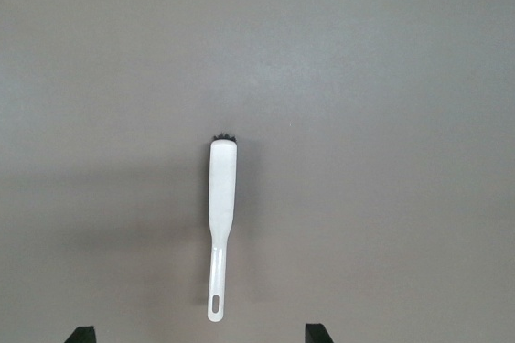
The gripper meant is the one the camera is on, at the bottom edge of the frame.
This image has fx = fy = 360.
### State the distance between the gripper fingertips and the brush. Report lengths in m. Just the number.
0.382

